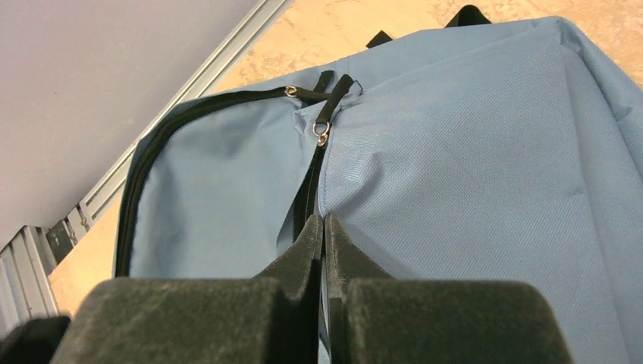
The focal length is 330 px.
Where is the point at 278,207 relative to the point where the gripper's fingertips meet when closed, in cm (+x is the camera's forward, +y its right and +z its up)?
(13.7, -4.1, -0.2)

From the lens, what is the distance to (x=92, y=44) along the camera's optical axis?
40.2cm

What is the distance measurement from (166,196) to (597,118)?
0.351 meters

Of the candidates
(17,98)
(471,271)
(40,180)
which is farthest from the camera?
(40,180)

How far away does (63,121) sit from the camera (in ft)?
1.447

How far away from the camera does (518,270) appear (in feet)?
0.644

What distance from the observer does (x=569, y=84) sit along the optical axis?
22.8 cm

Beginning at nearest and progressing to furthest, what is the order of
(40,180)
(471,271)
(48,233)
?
(471,271)
(40,180)
(48,233)

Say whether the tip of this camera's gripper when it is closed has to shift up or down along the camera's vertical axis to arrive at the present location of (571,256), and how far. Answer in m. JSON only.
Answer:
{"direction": "down", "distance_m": 0.026}

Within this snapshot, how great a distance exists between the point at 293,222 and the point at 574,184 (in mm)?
187

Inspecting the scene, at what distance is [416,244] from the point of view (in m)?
0.206

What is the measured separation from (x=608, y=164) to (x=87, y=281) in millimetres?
580

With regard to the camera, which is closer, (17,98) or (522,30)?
(522,30)

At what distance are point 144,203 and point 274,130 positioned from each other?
0.135 meters

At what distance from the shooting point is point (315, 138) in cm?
24.0

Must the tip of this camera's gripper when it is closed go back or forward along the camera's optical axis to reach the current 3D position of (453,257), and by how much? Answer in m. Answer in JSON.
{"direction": "forward", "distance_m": 0.053}

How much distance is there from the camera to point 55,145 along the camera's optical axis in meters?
0.455

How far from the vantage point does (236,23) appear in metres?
0.488

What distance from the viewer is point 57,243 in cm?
51.4

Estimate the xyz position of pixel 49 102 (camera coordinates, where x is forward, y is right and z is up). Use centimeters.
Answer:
(41.6, -35.6, 10.9)

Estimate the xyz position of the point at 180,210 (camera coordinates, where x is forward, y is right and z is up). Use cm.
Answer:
(30.9, -13.8, -2.1)

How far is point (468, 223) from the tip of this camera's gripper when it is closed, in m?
0.107

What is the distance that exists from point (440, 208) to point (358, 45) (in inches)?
9.69

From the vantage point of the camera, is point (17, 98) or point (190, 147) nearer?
point (190, 147)

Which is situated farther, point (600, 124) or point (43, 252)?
point (43, 252)

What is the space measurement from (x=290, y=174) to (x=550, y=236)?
7.56 inches

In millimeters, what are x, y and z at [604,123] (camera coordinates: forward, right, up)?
(224, 191, 44)
